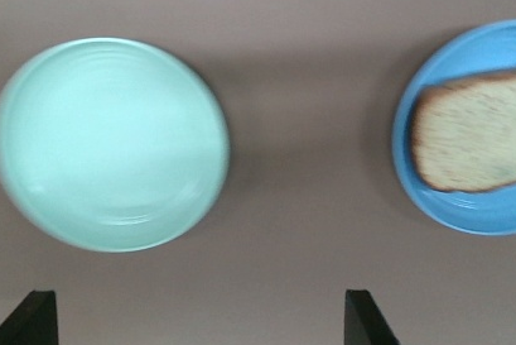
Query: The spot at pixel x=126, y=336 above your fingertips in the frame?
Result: No.
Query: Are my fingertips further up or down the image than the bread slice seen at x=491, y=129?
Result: In the image, the fingertips appear further down.
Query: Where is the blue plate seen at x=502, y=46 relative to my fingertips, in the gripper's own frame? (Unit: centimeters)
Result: The hand-frame displacement from the fingertips to the blue plate seen at x=502, y=46 is 24.0 cm to the right, 9.9 cm up and 26.2 cm forward.
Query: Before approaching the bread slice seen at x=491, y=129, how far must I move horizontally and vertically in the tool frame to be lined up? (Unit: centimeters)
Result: Go 23.2 cm to the right and 2.8 cm up.
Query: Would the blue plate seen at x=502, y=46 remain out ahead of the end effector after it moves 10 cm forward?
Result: Yes
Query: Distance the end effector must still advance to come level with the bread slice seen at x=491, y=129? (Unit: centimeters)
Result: Around 25.8 cm forward.
